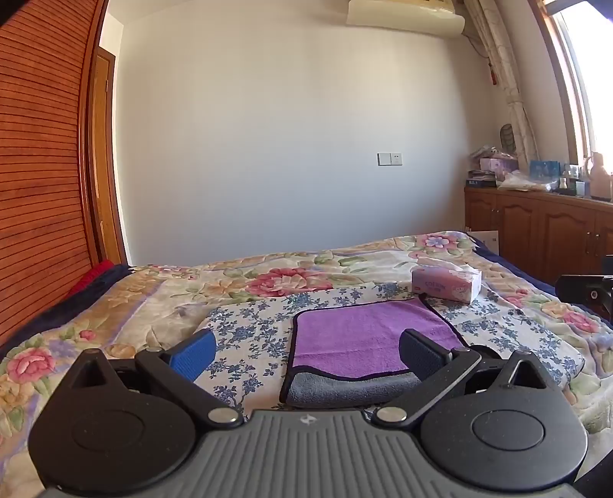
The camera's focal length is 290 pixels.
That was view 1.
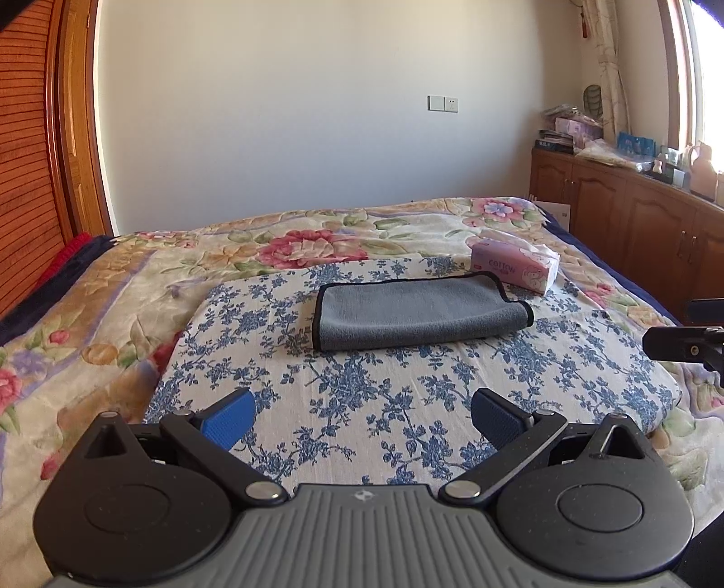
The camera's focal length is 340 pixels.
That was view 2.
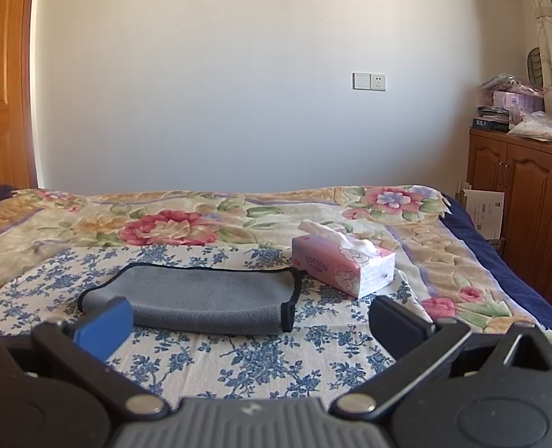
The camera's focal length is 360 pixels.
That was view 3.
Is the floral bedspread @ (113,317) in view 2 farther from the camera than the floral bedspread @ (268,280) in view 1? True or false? false
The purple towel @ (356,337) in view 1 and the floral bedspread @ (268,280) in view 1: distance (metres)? 0.50 m
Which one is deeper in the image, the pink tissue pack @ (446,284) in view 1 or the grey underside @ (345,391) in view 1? the pink tissue pack
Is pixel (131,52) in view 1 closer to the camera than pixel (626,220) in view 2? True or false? false
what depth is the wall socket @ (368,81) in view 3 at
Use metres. 1.68 m
